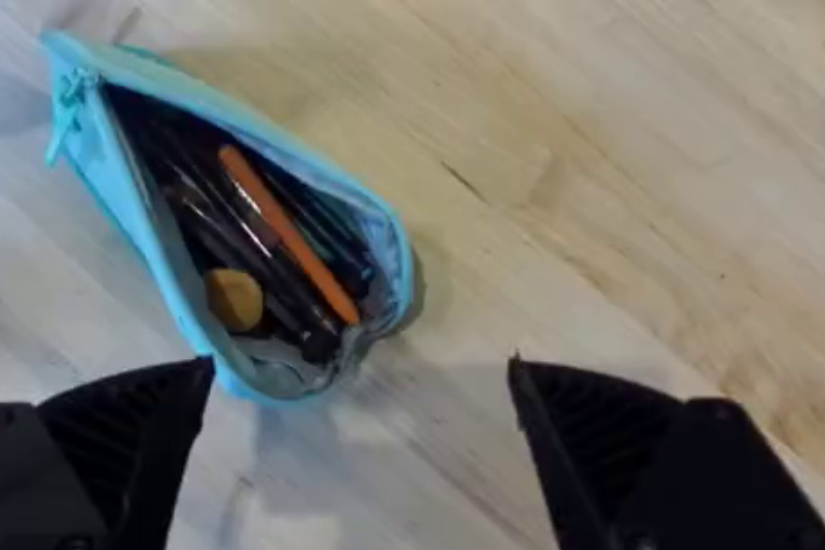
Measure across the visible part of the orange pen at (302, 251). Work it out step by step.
Real size ≈ 11.4 cm
Endpoints: (221, 146), (358, 323)
Size in pixels = √((358 - 221)² + (323 - 146)²) = 224 px
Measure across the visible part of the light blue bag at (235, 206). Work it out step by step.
Real size ≈ 19.2 cm
Endpoints: (108, 45), (356, 360)
Size in pixels = √((356 - 108)² + (360 - 45)²) = 401 px
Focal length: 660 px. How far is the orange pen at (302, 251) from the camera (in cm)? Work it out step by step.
Distance from the camera = focal length × real size / size in pixels = 660 × 11.4 / 224 = 33.6 cm
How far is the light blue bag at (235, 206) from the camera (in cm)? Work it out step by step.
Distance from the camera = focal length × real size / size in pixels = 660 × 19.2 / 401 = 31.6 cm
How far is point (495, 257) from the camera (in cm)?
37.4
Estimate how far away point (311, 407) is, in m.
0.37
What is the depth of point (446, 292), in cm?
37.4
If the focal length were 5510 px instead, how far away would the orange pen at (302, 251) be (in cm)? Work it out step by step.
Distance from the camera = focal length × real size / size in pixels = 5510 × 11.4 / 224 = 280.4 cm
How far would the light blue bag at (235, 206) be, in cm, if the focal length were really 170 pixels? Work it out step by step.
Distance from the camera = focal length × real size / size in pixels = 170 × 19.2 / 401 = 8.1 cm
